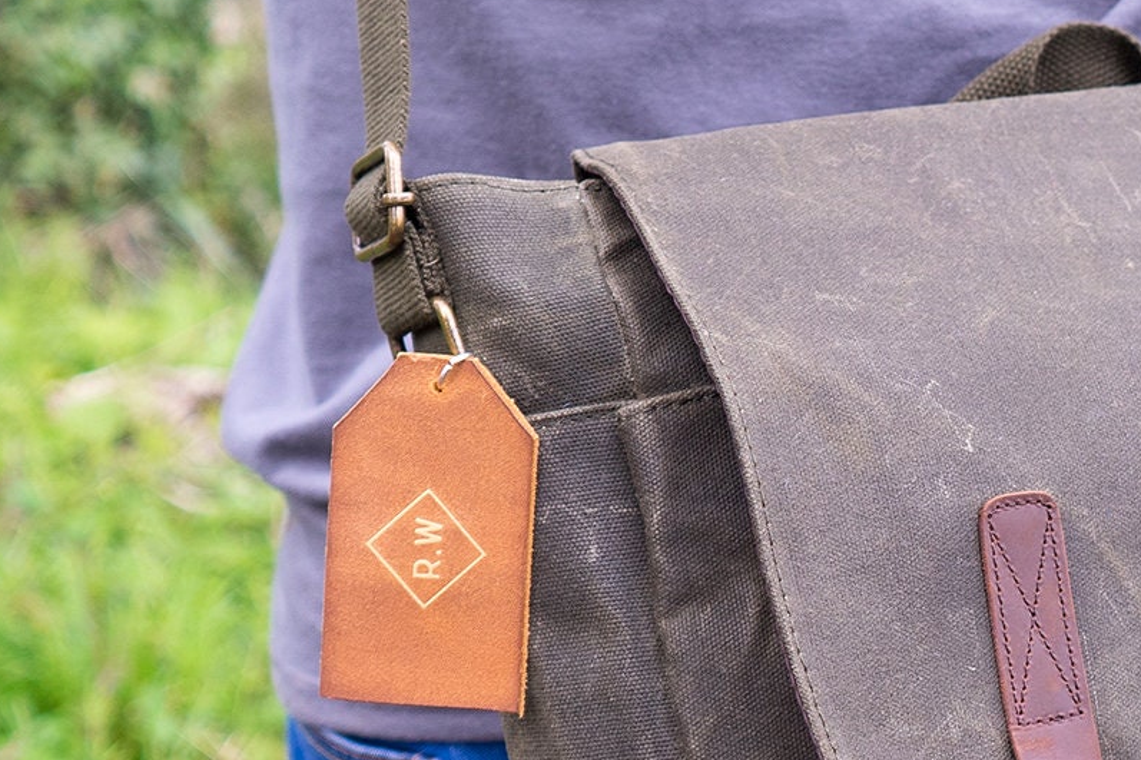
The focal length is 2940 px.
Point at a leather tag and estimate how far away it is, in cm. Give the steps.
Location: (431, 544)
Opposite edges: (418, 703), (440, 355)
Size in pixels = sqrt((440 - 418)^2 + (703 - 355)^2) = 349 px
True size ≈ 10.4 cm
Depth = focal length * true size / size in pixels = 2940 * 10.4 / 349 = 87.6 cm
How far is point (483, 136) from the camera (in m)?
0.95
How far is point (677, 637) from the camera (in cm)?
88.3
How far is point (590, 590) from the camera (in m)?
0.88
